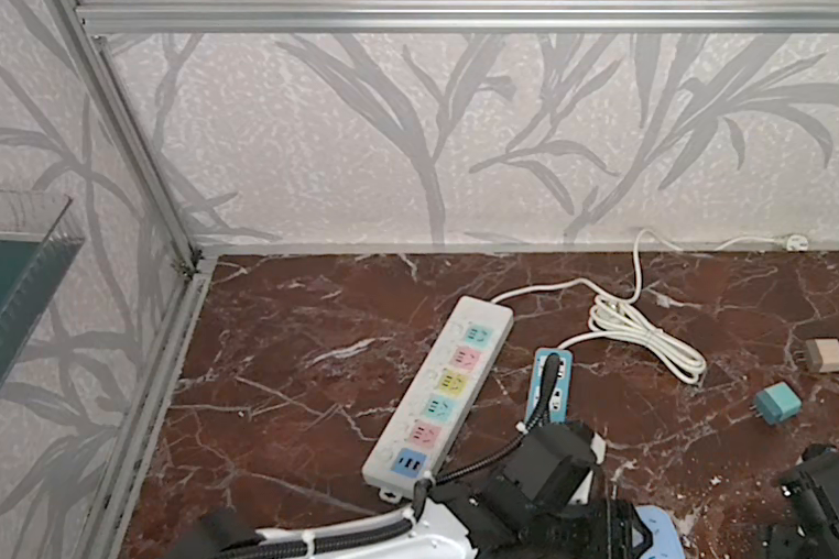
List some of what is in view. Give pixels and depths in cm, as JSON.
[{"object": "pink adapter", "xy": [824, 353], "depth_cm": 109.0}, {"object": "white bundled strip cable", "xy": [616, 317], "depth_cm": 112.3}, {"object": "teal adapter", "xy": [776, 403], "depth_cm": 104.2}]
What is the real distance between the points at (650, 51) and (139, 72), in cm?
66.0
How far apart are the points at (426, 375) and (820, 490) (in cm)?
54.9
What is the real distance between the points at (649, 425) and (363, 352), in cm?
40.6
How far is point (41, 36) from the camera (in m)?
0.936
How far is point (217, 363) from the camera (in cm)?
111.9
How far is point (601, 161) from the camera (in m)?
1.171
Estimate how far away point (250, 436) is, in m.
1.050
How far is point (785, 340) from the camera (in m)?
1.144
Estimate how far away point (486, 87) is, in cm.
107.7
